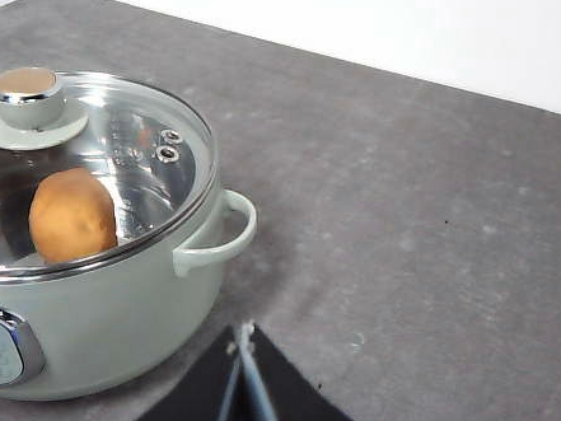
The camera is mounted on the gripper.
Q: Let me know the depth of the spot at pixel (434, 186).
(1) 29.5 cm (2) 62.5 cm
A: 2
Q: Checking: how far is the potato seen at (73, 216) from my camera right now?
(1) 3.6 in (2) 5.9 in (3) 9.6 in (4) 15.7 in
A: 4
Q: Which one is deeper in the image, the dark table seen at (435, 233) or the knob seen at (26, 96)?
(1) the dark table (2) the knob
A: 1
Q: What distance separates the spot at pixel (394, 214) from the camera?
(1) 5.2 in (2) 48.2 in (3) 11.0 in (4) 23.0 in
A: 4
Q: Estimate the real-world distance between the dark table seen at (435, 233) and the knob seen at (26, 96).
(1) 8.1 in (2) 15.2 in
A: 2
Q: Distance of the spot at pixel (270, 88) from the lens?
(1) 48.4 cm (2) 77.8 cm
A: 2
